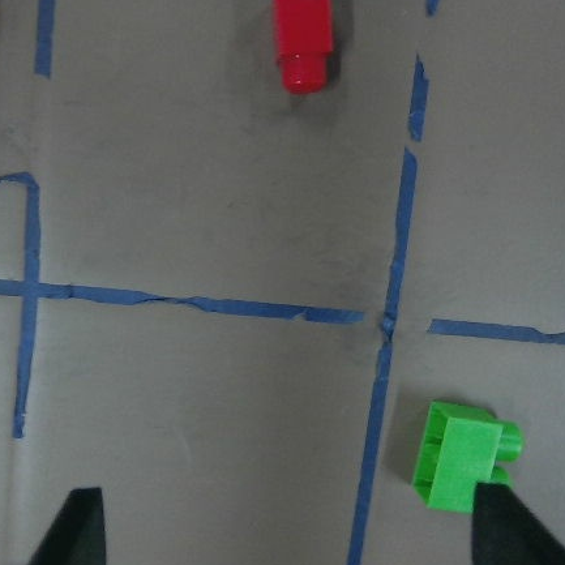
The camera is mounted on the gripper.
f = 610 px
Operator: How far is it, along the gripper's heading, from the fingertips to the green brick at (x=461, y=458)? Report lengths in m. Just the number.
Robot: 0.221
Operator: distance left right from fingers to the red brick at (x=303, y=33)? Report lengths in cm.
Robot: right: 2.4
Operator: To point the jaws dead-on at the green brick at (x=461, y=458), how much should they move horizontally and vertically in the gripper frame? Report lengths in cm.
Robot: right: 12.9; down: 8.1
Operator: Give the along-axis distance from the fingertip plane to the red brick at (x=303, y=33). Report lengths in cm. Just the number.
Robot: 21.0
